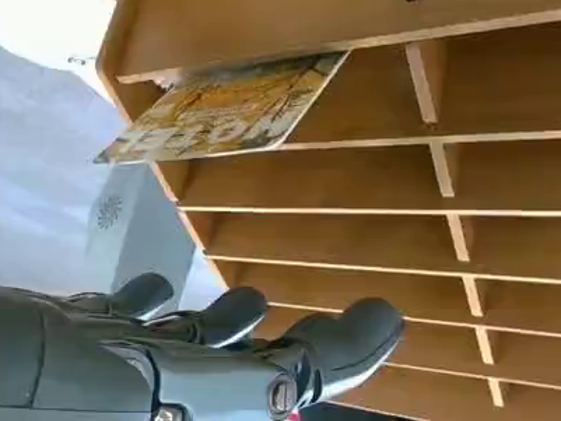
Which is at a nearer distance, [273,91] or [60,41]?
[273,91]

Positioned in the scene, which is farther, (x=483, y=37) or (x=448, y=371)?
(x=448, y=371)

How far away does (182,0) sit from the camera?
0.192m

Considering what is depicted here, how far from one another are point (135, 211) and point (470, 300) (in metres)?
1.220

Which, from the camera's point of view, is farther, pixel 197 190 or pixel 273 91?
pixel 197 190

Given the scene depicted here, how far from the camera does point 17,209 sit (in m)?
3.534

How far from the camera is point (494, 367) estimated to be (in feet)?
0.733

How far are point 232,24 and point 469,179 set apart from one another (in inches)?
3.22

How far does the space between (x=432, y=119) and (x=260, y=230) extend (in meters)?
0.092

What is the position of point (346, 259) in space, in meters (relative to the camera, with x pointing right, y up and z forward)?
(0.022, -0.016, 0.212)

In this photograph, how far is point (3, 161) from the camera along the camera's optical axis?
279.9cm

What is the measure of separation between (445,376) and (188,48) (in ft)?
0.545

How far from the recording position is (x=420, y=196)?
0.597ft

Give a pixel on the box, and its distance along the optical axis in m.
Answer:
(147, 225), 1.385 m

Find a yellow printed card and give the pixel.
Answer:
(228,109)

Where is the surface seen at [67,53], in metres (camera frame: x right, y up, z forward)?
(-0.097, 0.072, 0.265)

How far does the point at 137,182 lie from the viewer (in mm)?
1386

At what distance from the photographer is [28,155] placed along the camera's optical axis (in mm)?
2669

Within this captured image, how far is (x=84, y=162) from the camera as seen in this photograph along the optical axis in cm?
259.7
